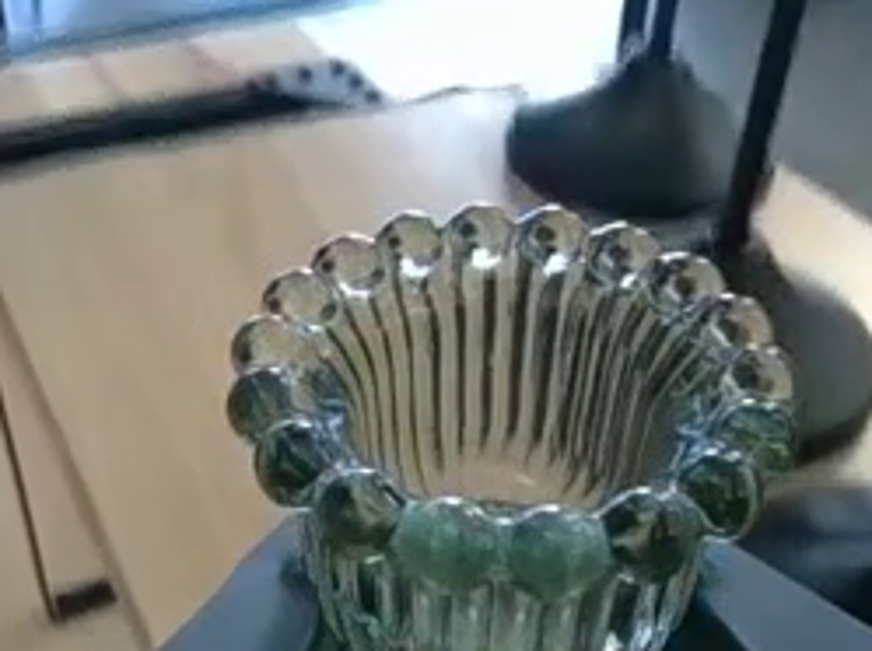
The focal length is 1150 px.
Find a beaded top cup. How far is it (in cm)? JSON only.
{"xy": [509, 404], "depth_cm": 11.2}
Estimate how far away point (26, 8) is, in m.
2.852
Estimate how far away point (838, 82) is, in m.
2.797
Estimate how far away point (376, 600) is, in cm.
8.5
